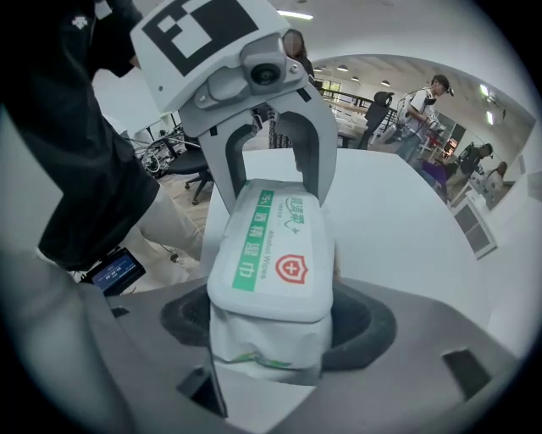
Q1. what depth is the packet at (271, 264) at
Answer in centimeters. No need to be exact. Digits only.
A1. 7

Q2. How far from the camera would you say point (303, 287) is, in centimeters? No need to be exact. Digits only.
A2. 6

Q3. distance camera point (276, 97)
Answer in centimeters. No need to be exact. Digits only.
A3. 8

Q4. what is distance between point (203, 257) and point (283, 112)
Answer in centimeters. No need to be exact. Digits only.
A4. 29

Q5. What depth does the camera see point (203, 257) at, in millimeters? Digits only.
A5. 250

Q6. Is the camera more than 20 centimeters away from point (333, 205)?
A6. yes

